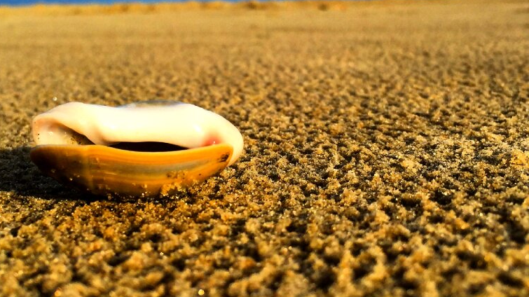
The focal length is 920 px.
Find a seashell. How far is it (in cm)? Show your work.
Location: (132, 146)
Endpoints: (31, 150), (242, 146)
Size in the image = √((242 − 31)² + (150 − 146)²) = 211 px
True size ≈ 2.5 cm
Depth = focal length × true size / size in the image = 920 × 2.5 / 211 = 10.9 cm
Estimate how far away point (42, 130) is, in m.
0.11
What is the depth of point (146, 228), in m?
0.10
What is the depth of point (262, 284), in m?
0.09
